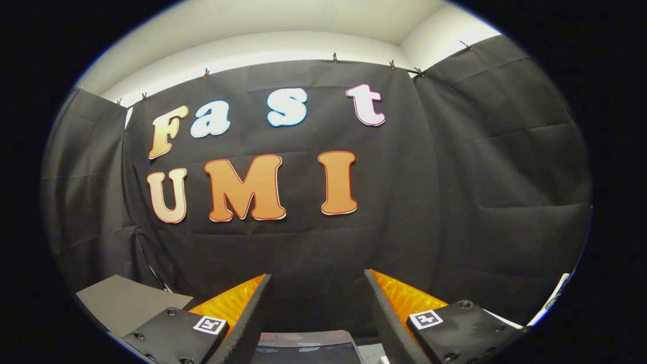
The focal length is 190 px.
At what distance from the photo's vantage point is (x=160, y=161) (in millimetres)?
789

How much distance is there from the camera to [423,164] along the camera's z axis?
2.964ft

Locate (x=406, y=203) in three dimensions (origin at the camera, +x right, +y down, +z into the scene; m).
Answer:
(0.403, 0.110, 0.860)

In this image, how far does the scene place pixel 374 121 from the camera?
0.914 metres

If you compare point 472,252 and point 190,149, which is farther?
point 190,149

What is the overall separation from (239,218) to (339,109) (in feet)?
2.558

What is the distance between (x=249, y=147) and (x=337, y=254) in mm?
705

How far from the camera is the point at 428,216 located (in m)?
0.863

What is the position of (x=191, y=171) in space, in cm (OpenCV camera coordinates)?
(-66.4, -8.5, 79.6)

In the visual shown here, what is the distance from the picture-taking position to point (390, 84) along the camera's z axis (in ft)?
3.219

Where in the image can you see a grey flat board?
(125, 303)

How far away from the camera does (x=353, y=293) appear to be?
79.0cm

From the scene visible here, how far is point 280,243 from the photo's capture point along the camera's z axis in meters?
0.788

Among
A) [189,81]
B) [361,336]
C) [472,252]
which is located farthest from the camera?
[189,81]

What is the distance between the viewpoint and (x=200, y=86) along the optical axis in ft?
2.895

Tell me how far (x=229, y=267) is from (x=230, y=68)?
1379 mm

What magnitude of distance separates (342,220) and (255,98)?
841 mm

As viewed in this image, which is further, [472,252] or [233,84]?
[233,84]
